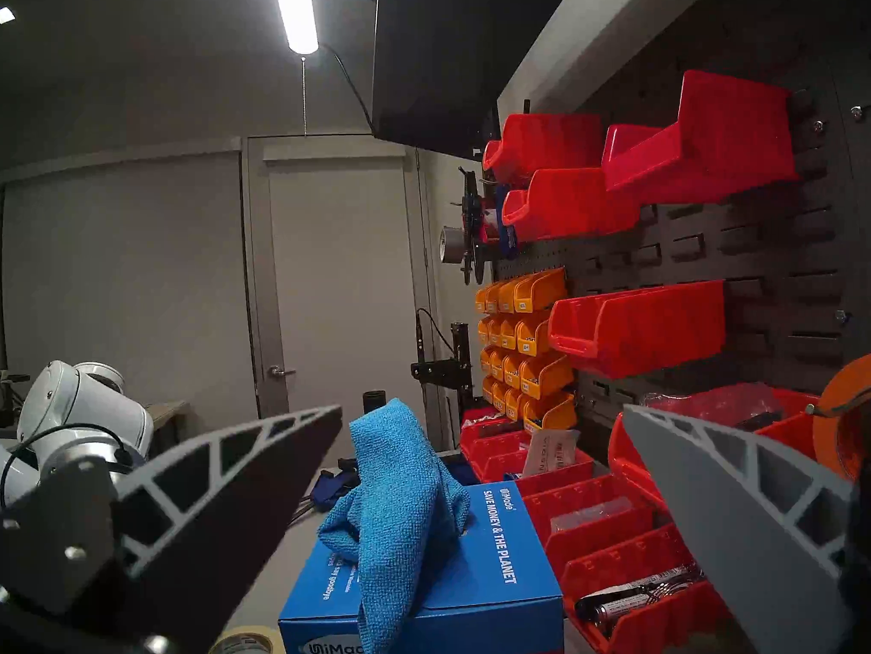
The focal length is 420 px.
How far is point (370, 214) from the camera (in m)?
2.627
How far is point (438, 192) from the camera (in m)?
2.596
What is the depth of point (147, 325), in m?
2.262
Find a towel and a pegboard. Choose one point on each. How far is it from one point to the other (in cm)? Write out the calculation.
Towel: pixel (404, 519), depth ≈ 25.6 cm
Pegboard: pixel (849, 29), depth ≈ 24.5 cm
Offset across the image ≈ 47.6 cm
Depth offset = 25.6 − 24.5 = 1.1 cm
Straight-line distance = √(offset across the image² + depth offset²) = √(47.6² + 1.1²) = 47.6 cm
